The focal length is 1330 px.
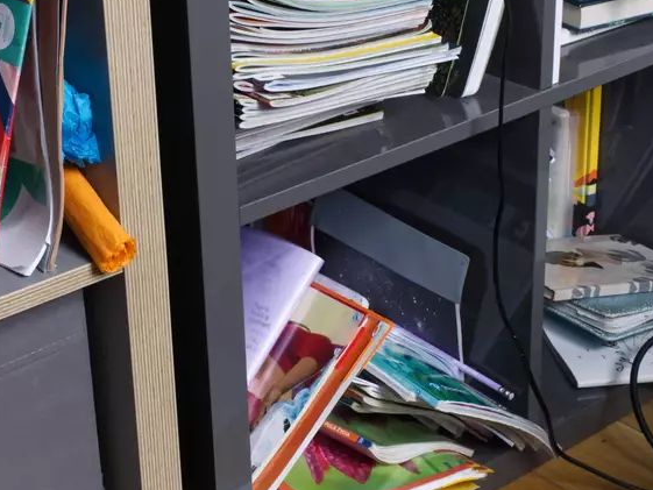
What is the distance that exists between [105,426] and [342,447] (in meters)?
0.33

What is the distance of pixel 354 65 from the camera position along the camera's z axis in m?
1.15

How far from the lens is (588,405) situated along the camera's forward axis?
1.44 meters

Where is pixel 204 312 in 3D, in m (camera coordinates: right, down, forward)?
(-0.10, 0.05, 1.06)

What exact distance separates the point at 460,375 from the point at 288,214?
24cm

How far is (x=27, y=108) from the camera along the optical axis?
92 centimetres

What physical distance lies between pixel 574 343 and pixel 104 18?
2.64ft

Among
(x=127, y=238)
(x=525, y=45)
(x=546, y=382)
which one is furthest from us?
(x=546, y=382)

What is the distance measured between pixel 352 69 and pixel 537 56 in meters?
0.18

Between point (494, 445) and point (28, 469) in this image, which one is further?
point (494, 445)

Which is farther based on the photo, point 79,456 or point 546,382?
point 546,382

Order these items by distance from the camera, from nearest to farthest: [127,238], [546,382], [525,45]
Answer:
[127,238] < [525,45] < [546,382]

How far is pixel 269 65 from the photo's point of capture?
1.09m

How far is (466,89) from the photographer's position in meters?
1.23

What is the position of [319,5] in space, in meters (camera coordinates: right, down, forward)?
(-0.01, -0.20, 1.09)

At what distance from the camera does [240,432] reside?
112cm

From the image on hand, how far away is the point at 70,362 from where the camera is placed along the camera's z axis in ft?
3.29

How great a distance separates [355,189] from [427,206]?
0.34 ft

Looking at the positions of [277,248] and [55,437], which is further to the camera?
[277,248]

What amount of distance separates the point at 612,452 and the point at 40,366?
0.69 m

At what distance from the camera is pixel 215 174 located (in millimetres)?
1016

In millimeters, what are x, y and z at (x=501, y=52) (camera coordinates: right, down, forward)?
(161, -178, 1244)

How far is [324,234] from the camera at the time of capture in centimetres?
146
